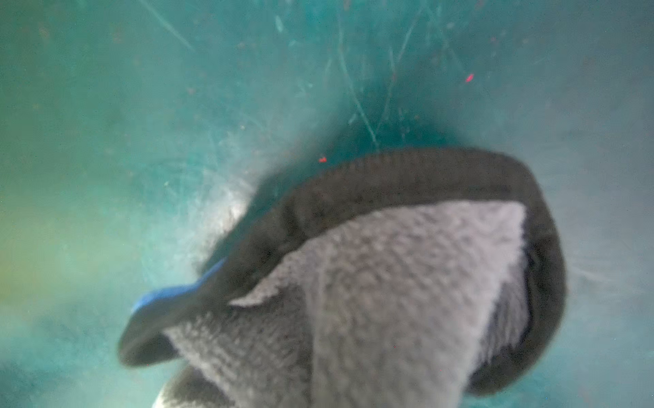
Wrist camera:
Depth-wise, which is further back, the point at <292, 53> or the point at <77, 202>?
The point at <77, 202> lies farther out.
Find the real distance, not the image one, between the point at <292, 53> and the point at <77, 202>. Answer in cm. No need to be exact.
Roughly 11 cm in a straight line.
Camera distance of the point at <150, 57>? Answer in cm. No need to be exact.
Approximately 8 cm.
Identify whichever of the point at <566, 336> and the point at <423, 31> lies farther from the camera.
The point at <566, 336> is further.
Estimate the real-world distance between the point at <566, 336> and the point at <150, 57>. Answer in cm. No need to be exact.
Estimated: 19 cm.
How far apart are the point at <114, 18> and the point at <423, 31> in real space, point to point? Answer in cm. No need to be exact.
10 cm
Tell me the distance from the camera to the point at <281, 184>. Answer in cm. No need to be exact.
It's about 8 cm away.
